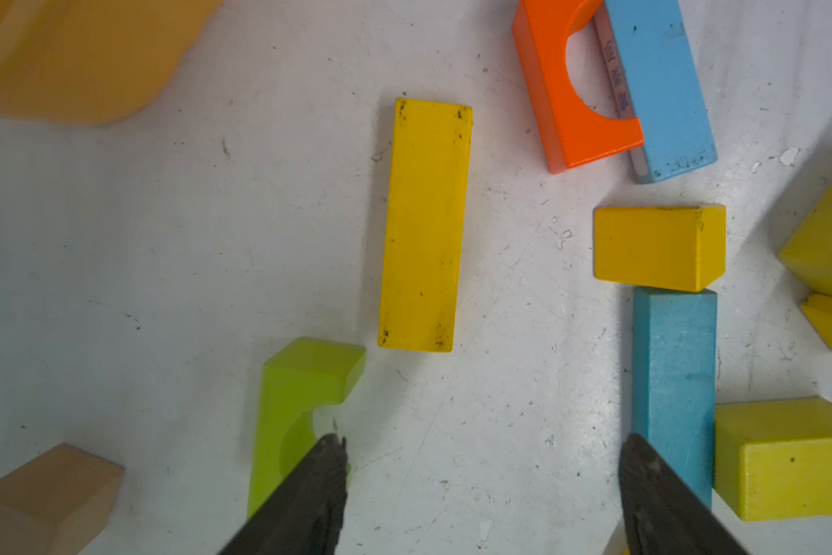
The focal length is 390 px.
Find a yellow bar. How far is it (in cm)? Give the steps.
Location: (433, 126)
Edges: (387, 223), (462, 229)
Size in the image = √((462 − 387)² + (229 − 223)²) = 75 px
Real size ≈ 2.9 cm
Distance = focal length × real size ÷ size in the image = 390 × 2.9 ÷ 75 = 15.1 cm
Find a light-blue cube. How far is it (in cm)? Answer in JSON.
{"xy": [641, 32], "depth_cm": 14.8}
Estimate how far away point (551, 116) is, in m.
0.138
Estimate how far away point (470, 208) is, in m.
0.164
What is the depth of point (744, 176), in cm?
16.8
